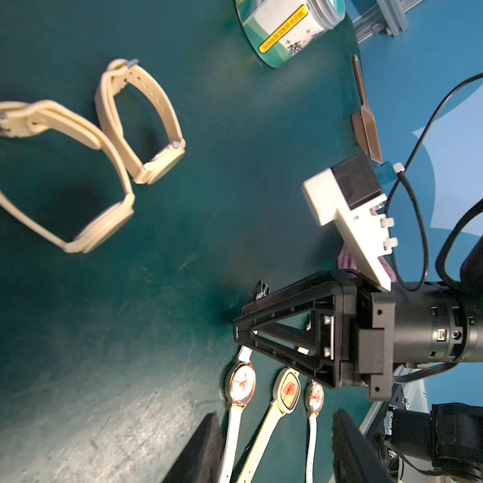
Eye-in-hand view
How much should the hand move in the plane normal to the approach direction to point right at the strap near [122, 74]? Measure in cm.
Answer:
9.1 cm left; 10.9 cm up
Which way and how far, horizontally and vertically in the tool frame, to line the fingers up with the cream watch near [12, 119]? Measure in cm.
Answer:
11.6 cm left; 8.7 cm up
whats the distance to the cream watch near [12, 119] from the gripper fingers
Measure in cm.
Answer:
around 16.1 cm
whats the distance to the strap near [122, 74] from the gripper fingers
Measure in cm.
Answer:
around 19.1 cm
